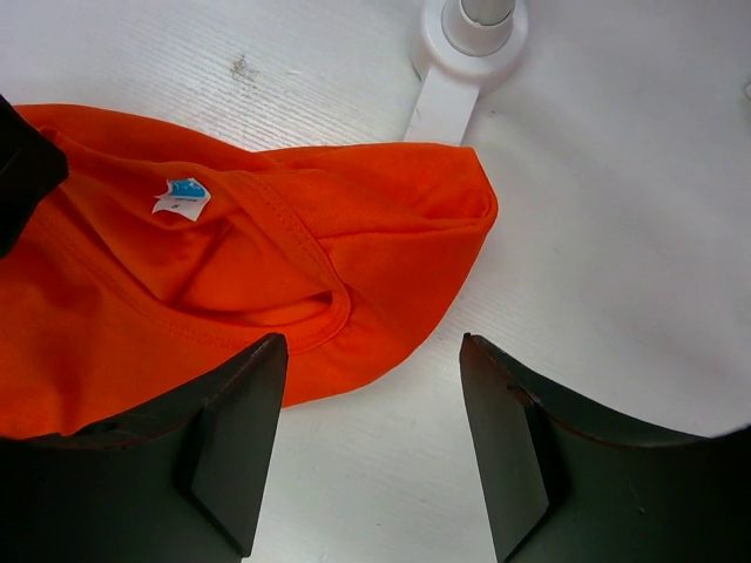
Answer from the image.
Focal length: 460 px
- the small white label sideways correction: 9 cm left.
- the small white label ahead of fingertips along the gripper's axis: 8 cm.
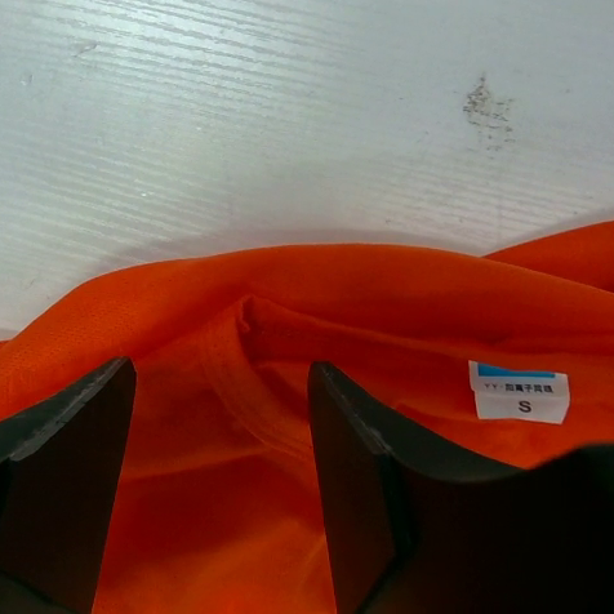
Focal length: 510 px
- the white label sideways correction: 9 cm right.
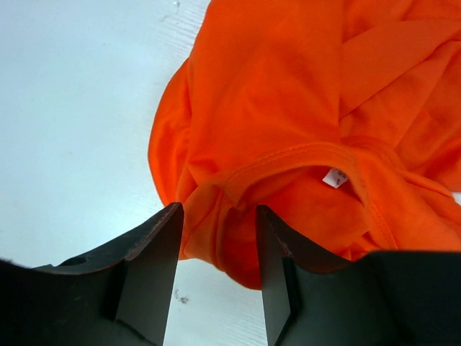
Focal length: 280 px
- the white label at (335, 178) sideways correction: 7 cm right.
